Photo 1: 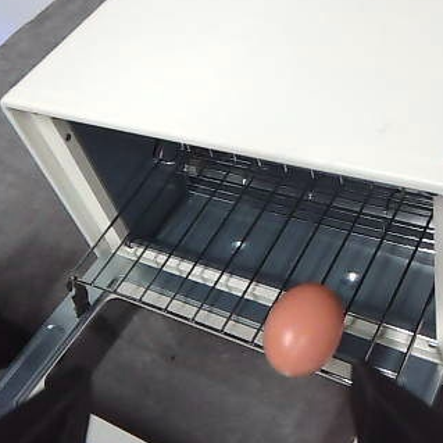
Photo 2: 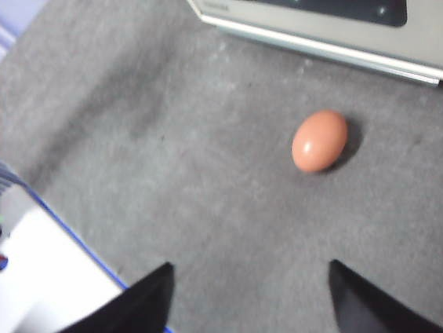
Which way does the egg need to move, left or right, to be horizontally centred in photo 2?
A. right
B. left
B.
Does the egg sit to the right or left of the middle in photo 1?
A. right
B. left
A.
